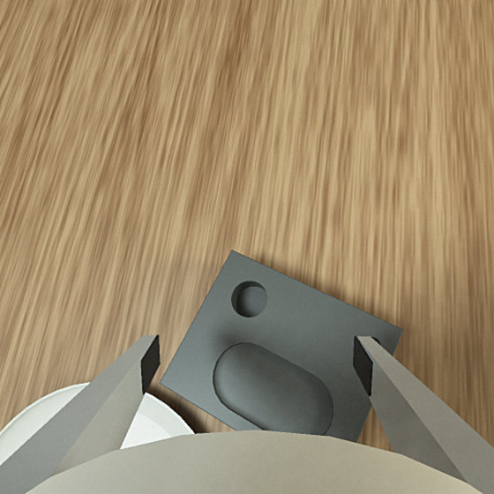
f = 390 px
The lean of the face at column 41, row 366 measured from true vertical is 90 deg.
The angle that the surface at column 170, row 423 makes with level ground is 29 deg.
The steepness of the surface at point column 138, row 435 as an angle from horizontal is 0 deg.
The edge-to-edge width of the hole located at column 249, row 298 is 1.8 cm.
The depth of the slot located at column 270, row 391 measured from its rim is 0.4 cm.
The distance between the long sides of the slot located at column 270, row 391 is 3.0 cm.
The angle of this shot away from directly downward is 21 deg.
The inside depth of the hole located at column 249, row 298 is 1.3 cm.
